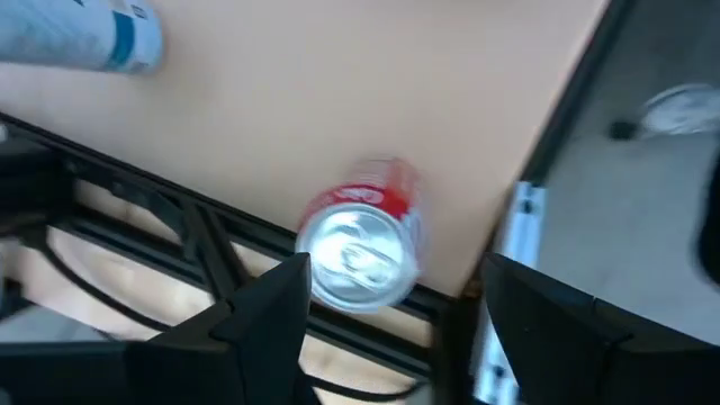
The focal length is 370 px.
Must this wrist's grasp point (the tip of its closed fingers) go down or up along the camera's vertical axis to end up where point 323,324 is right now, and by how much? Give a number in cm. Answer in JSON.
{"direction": "down", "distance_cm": 7.6}

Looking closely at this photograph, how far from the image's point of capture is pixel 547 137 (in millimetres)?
246

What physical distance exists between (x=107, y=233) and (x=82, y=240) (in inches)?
1.64

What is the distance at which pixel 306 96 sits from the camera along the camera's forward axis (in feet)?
0.864

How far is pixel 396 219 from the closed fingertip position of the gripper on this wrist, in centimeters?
4.9

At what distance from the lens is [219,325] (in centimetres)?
6.3

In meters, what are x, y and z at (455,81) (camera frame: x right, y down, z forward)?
(0.063, -0.086, 0.249)

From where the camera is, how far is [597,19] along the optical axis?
22.2 cm

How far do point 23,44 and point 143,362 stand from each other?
229 millimetres

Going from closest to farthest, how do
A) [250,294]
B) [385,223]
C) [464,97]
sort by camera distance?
[250,294] < [385,223] < [464,97]

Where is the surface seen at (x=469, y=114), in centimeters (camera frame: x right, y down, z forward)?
(7.4, -6.5, 25.5)

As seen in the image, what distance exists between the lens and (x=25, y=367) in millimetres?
35

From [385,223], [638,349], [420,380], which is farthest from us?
[420,380]

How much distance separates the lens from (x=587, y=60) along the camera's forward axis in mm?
229

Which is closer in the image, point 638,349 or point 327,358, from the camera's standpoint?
point 638,349

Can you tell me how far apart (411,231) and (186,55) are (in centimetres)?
21.2

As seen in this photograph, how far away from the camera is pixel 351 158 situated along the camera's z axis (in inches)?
10.79

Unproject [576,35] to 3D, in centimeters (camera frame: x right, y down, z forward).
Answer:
(13.7, -11.0, 23.1)

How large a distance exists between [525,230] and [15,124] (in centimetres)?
37.8

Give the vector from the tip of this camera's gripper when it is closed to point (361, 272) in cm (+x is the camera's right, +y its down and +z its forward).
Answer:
(-1.1, 1.0, 5.4)

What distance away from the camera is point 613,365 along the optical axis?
2.27 inches

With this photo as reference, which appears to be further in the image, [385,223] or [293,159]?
[293,159]

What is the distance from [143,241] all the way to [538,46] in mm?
324

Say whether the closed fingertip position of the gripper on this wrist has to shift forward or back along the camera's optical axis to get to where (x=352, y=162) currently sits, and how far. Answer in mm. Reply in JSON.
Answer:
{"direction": "forward", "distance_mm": 166}

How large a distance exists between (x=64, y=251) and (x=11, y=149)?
9.5cm

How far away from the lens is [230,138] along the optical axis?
0.903ft

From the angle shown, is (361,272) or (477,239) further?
(477,239)
